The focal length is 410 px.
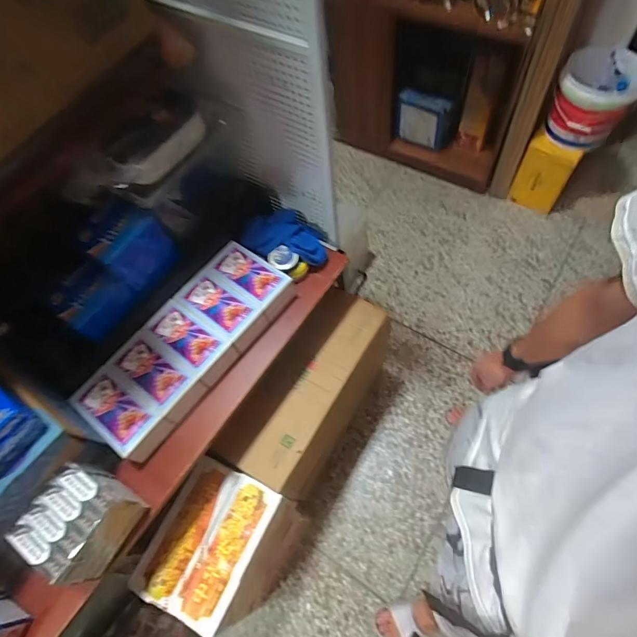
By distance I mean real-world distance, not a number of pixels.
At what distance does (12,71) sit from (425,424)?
1461 mm

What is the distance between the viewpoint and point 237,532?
3.041 ft

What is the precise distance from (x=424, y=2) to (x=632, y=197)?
173.9 cm

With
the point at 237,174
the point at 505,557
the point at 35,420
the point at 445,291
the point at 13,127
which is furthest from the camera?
the point at 445,291

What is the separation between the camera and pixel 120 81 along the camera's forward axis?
2.262 ft

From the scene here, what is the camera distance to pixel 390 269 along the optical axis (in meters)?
1.904

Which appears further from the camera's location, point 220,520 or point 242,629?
point 242,629

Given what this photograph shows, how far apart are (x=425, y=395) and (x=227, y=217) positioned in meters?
0.988

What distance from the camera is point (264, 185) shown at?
1.033 metres

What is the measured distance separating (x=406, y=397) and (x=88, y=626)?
47.45 inches

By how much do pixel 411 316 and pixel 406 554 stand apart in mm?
899

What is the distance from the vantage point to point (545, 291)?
1763mm

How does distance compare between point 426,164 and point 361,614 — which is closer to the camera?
point 361,614

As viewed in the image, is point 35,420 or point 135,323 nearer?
point 35,420

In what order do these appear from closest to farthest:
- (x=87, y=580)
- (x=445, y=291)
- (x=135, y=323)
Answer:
(x=87, y=580) < (x=135, y=323) < (x=445, y=291)

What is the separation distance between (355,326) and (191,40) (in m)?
0.759

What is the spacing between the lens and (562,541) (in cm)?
34.9

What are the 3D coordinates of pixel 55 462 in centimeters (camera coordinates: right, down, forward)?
(-46.4, 25.3, 71.8)

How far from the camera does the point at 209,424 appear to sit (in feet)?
2.904

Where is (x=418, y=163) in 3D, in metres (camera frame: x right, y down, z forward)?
(0.565, -0.877, 2.303)

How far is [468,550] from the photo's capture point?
0.544 metres

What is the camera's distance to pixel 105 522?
0.729 metres

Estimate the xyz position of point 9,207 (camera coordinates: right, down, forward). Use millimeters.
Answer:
(-581, -210, 767)
